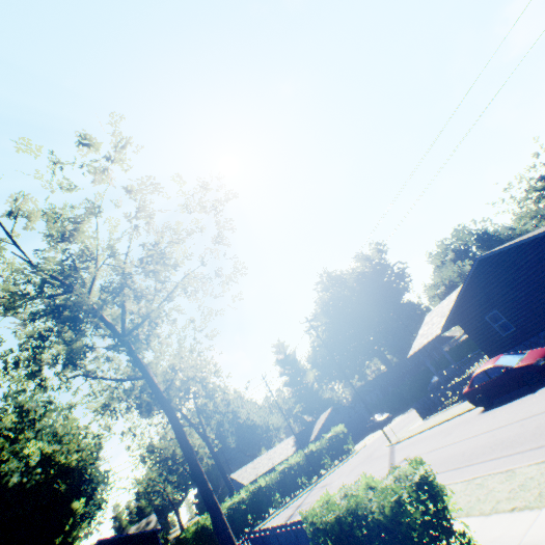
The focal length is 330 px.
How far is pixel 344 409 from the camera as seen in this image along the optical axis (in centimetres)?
5316

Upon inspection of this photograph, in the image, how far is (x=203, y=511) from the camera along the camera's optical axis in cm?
7572

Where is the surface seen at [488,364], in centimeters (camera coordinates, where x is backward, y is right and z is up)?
(-1702, 1085, -462)

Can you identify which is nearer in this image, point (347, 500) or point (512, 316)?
point (347, 500)

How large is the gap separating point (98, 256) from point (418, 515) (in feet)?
57.8

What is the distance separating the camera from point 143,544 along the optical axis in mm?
38739

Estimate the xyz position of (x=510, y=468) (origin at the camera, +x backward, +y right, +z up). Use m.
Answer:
(-8.86, 6.14, -5.05)

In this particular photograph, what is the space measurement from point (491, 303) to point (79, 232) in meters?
25.6

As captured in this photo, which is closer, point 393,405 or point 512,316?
point 512,316

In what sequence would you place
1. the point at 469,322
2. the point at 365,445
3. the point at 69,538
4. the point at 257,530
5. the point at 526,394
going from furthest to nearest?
the point at 69,538
the point at 365,445
the point at 469,322
the point at 257,530
the point at 526,394

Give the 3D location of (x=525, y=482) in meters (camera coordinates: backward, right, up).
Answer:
(-7.72, 5.69, -4.70)

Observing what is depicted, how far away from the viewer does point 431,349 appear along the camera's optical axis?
65.4 m

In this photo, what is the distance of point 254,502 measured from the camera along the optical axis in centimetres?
3390

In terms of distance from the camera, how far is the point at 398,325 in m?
76.5

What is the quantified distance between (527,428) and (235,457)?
81413 millimetres

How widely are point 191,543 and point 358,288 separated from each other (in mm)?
55734

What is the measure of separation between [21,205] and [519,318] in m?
30.3

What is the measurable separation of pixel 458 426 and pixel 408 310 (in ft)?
182

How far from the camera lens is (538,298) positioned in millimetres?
20445

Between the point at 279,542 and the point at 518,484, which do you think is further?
the point at 279,542

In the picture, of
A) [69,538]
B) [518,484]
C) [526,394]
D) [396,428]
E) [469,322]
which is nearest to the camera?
[518,484]

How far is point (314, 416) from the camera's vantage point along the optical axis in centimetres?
7113

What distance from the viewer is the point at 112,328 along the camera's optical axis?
18.9 m
